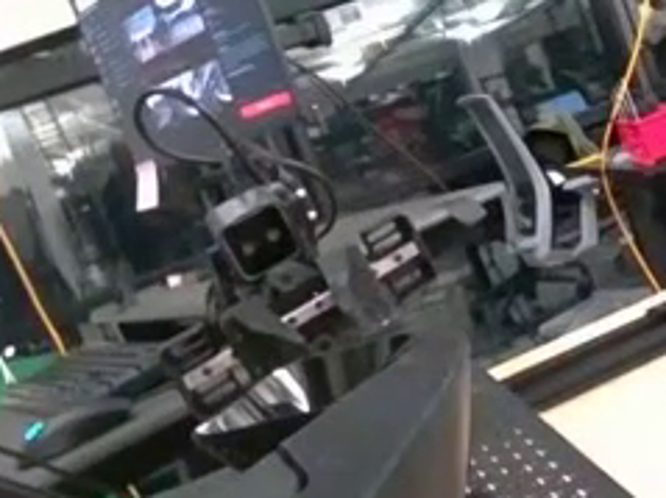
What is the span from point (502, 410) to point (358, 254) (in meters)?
0.232

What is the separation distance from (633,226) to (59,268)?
87.85 inches

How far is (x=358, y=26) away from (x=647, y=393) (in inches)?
129.87

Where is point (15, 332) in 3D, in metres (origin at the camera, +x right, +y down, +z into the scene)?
(-1.172, 0.313, 3.822)

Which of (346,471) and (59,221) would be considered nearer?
(346,471)

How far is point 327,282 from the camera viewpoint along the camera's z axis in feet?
1.981

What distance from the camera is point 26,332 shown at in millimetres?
3825

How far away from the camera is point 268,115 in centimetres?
132.1

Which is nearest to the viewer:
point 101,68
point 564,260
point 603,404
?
point 603,404

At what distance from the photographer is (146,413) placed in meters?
1.103

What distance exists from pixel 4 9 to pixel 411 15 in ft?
5.050

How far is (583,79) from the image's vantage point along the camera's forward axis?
12.788 feet

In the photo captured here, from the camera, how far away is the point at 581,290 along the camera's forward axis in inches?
144.06

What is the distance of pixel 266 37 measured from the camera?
129.4cm

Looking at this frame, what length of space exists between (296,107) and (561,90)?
2.875 m

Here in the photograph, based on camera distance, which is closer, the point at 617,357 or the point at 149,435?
the point at 617,357

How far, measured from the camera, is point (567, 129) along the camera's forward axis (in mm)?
3605

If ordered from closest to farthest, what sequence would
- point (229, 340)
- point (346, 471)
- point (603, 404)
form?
1. point (346, 471)
2. point (229, 340)
3. point (603, 404)

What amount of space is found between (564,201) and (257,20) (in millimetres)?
2549

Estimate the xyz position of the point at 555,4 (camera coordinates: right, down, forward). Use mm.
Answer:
(979, -1088, 3854)

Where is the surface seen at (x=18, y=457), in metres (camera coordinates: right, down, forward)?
(-0.320, 0.219, 1.059)

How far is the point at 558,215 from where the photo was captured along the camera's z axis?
3.623 metres

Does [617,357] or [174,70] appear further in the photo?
[174,70]
